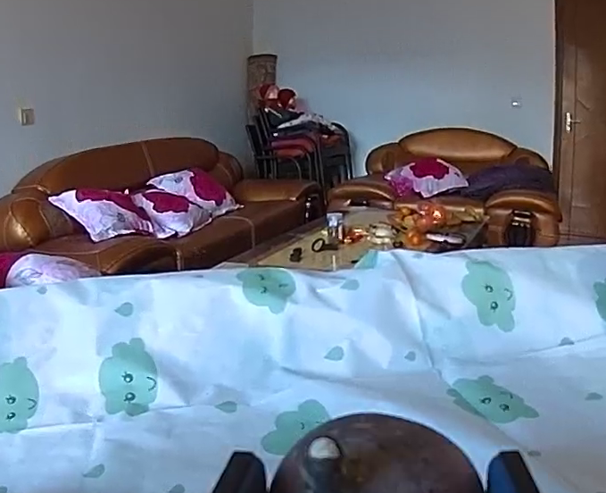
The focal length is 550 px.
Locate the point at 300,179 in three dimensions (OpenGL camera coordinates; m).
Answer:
(-0.027, 0.525, -4.246)

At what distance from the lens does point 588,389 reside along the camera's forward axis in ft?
1.072

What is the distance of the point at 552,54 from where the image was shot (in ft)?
12.595

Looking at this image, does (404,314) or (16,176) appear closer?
(404,314)

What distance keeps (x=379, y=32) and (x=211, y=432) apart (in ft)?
14.756

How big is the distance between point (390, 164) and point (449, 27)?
1.294m

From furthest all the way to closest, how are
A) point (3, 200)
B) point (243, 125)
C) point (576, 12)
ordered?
1. point (243, 125)
2. point (576, 12)
3. point (3, 200)

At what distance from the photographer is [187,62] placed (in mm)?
3938

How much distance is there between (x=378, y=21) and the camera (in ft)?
14.149

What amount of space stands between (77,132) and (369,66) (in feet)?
8.111

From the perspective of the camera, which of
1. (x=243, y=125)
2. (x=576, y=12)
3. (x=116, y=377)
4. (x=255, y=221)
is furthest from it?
(x=243, y=125)

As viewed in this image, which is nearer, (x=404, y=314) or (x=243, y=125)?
(x=404, y=314)

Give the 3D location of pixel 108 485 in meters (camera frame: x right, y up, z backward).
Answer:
(-0.109, -0.124, -0.262)

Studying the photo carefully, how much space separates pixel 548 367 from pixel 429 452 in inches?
12.02

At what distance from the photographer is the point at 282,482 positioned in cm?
10.6

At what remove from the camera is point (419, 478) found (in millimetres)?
98

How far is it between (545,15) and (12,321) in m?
4.451

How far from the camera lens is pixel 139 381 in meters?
0.357

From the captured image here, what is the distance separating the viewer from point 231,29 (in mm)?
4435

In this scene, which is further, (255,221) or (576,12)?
(576,12)

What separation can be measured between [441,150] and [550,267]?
3.643m

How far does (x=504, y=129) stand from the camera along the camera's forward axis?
13.445 ft

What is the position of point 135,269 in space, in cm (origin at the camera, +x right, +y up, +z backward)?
(-68.7, -7.8, -216.1)
